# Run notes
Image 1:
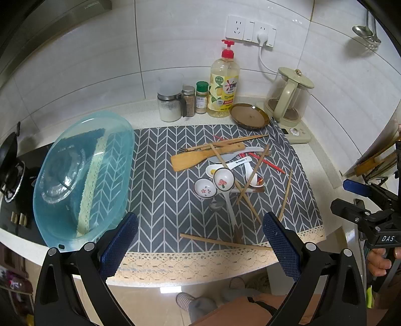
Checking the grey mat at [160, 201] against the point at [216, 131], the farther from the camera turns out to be the point at [216, 131].
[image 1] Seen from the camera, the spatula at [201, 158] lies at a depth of 39.6 cm.
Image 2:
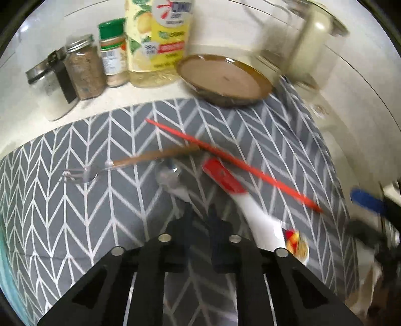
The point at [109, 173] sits 12.9 cm from the camera.
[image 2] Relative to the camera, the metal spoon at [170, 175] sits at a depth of 13.9 cm.
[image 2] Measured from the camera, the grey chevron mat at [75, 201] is 11.0 cm away.
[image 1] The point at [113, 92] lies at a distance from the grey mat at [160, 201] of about 41.9 cm.
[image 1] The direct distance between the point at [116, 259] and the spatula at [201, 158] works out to 34.0 cm.
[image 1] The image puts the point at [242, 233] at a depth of 30.3 cm.
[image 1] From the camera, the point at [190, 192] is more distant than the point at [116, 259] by 28.2 cm.
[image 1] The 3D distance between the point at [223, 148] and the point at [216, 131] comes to 8.5 cm.
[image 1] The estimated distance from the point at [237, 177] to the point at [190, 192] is 12.3 cm.
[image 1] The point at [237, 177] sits 38.1 cm from the camera.
